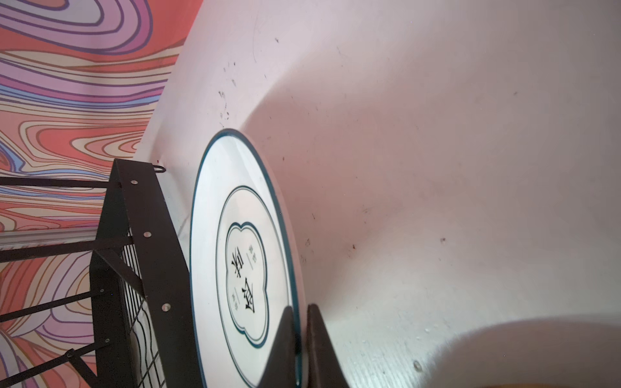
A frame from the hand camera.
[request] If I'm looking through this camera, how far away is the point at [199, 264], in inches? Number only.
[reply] 8.8
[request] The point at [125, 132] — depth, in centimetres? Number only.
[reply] 50.2
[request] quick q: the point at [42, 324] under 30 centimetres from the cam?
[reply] No
